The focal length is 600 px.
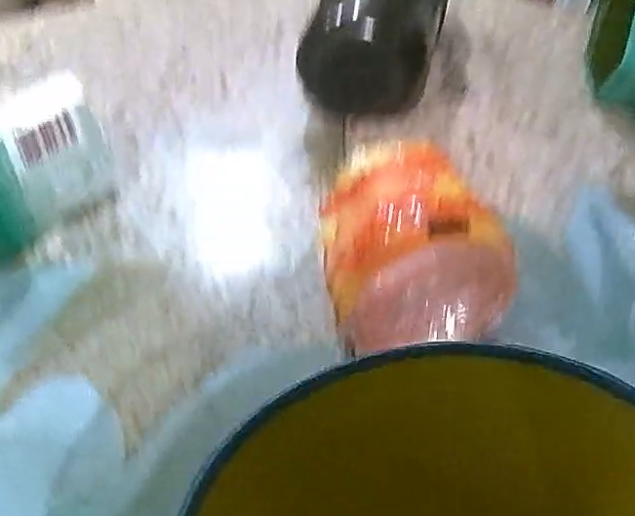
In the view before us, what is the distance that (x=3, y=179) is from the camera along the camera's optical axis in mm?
232

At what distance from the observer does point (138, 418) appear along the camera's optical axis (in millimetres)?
211

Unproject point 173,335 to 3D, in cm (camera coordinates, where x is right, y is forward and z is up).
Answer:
(-5.8, 23.6, -2.8)

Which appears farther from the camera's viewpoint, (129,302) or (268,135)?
(268,135)

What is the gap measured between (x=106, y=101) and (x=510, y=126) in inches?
9.58

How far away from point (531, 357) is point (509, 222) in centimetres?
19.6

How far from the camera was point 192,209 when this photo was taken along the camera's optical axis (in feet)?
0.93

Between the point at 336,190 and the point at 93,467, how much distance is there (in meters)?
0.13

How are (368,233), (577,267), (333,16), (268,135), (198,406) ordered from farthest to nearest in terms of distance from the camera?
(268,135)
(333,16)
(577,267)
(198,406)
(368,233)

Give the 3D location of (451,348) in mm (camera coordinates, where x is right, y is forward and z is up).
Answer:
(23, 99, -15)

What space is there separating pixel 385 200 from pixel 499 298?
54 mm

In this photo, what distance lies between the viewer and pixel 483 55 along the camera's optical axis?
0.39m

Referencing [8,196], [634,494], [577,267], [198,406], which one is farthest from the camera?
[577,267]

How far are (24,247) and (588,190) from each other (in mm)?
289

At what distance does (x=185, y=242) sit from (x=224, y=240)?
0.059 feet

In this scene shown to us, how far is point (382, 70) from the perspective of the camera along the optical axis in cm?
29.2

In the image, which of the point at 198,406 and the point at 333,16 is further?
the point at 333,16

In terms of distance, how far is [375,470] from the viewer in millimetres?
103

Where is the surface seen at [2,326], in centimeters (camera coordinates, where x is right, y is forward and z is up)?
(-14.3, 24.3, -2.0)

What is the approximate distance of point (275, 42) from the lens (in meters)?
0.40

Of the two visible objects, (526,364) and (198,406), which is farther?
(198,406)

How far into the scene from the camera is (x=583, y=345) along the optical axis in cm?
23.1

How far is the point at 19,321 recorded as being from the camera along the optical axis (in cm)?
24.4
